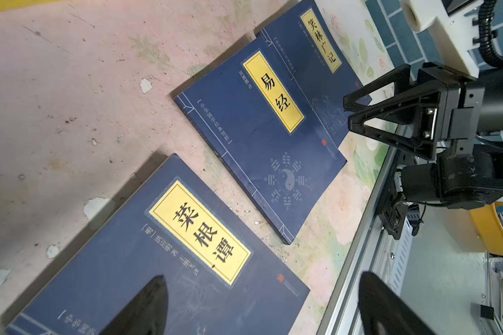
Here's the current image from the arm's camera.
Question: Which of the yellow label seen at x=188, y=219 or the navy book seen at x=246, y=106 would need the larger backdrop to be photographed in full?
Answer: The navy book

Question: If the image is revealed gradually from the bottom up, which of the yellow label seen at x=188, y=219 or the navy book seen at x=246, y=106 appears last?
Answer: The navy book

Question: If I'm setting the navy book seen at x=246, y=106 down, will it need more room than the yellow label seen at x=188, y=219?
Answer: Yes

